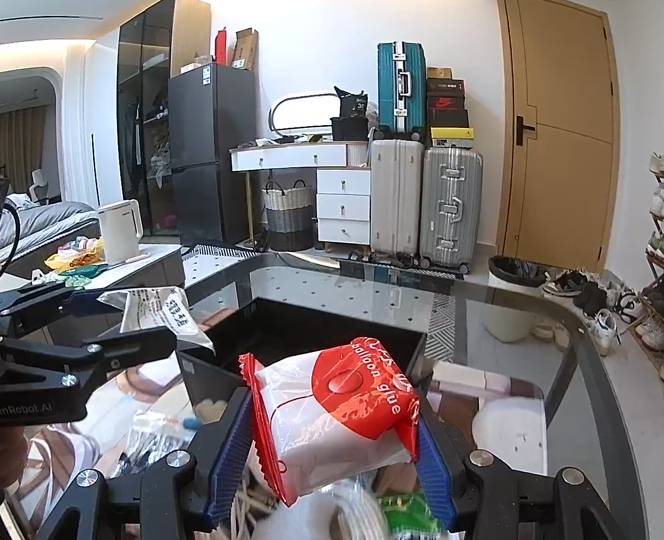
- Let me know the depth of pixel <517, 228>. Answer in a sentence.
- It's 83.5 inches away.
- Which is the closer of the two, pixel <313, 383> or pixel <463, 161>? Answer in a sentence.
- It looks like pixel <313, 383> is nearer.
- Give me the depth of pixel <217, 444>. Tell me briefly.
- Roughly 2.9 inches.
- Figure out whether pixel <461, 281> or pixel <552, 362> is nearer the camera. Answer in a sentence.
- Pixel <552, 362> is nearer the lens.
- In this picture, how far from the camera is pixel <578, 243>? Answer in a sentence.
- It's 77.3 inches away.
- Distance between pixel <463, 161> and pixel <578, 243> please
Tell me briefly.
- Looks like 48.0 inches.
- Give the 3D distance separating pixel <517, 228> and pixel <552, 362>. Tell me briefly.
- Close to 83.1 inches.
